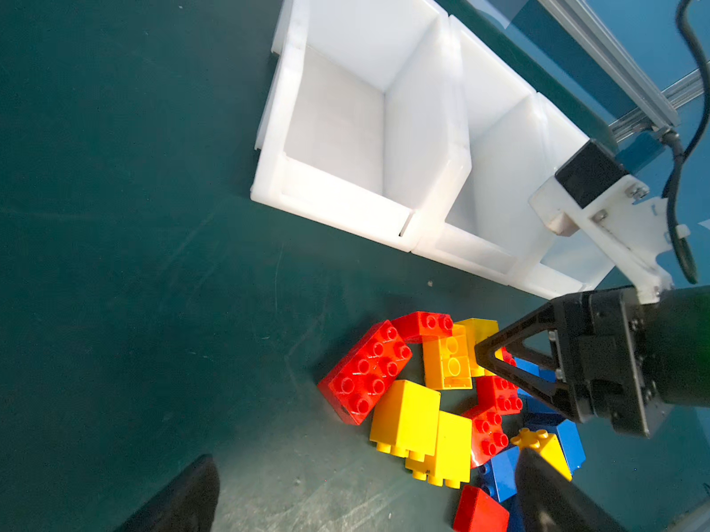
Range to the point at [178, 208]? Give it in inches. Roughly 7.1 in.
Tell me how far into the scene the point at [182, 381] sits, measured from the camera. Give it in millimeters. Roughly 156 mm.
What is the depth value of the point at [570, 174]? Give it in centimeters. Roughly 17.5 cm.
